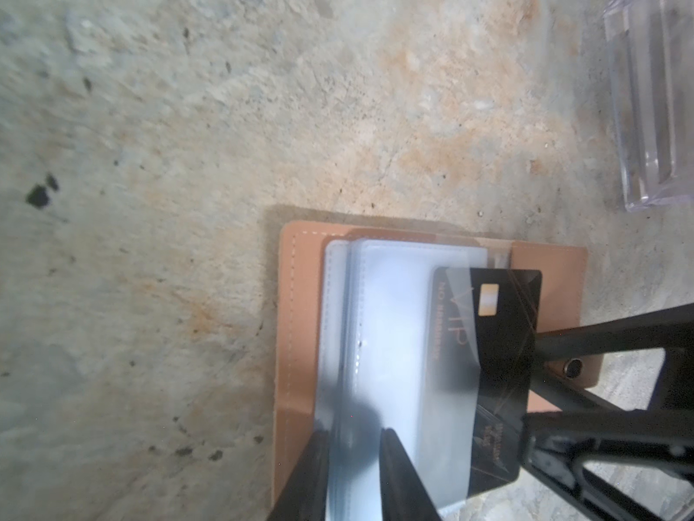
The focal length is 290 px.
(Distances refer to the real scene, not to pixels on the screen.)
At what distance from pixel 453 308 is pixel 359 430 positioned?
0.05 m

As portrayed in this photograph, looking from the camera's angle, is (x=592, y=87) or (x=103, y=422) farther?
(x=592, y=87)

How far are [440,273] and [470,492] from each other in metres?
0.09

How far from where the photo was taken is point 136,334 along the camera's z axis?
0.246 ft

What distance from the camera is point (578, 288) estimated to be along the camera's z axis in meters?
0.15

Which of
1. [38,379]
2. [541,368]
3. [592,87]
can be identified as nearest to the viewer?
[38,379]

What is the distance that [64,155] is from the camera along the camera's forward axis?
69mm

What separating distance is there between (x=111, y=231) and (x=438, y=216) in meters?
0.10

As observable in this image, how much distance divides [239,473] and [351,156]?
0.10m

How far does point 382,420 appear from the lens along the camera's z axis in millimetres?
97

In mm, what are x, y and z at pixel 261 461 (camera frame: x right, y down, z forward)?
(-27, 59, 89)

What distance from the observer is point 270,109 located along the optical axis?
8.6 centimetres

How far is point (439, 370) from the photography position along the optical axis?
105 millimetres

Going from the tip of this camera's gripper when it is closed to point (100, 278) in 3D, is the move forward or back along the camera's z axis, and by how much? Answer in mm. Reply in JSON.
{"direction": "back", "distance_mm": 21}

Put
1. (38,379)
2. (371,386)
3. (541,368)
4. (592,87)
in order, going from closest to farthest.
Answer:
(38,379) < (371,386) < (541,368) < (592,87)

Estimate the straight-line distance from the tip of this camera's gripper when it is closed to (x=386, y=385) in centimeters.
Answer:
1.9

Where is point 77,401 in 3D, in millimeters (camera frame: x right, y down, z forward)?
(-65, 32, 71)

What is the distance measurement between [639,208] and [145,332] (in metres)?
0.26

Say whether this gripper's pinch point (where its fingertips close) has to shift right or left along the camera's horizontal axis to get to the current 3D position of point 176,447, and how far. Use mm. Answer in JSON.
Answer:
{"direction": "left", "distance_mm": 50}

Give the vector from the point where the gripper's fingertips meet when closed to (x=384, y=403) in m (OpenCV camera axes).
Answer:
(0.010, -0.009, 0.004)

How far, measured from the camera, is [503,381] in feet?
0.39

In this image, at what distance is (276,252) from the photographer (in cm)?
8.8

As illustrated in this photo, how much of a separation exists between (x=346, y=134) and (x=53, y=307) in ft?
0.28

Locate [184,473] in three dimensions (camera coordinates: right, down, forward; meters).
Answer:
(-0.046, 0.056, 0.081)

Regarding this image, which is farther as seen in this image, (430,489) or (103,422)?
(430,489)

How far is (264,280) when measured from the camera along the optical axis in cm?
8.7

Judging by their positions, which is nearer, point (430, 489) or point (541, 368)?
point (430, 489)
